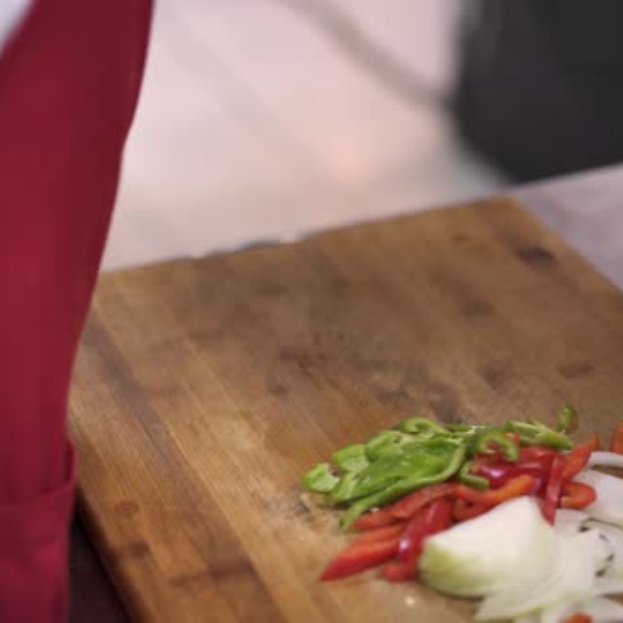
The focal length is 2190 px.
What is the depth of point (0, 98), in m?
0.92
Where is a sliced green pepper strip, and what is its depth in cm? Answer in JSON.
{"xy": [402, 488], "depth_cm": 111.0}
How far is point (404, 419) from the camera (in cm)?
119.6
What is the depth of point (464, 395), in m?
1.22
